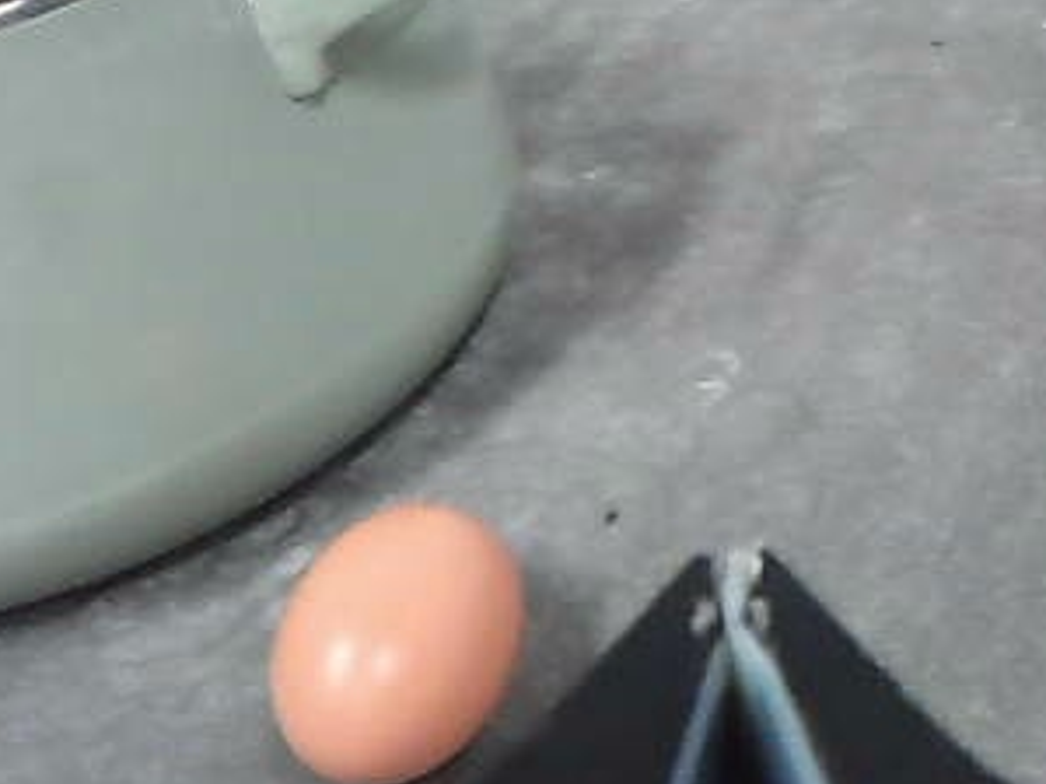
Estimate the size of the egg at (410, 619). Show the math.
Physical size ≈ 5.4 cm
Edge pixels: (331, 779), (464, 513)
Size in the image = √((464 - 331)² + (779 - 513)²) = 297 px
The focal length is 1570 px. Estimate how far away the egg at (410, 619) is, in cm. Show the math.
Distance = focal length · physical size / size in the image = 1570 · 5.4 / 297 = 28.5 cm
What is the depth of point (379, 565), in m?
0.292
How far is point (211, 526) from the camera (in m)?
0.355
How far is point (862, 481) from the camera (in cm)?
34.0
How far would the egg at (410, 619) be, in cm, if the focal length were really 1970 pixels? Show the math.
Distance = focal length · physical size / size in the image = 1970 · 5.4 / 297 = 35.8 cm
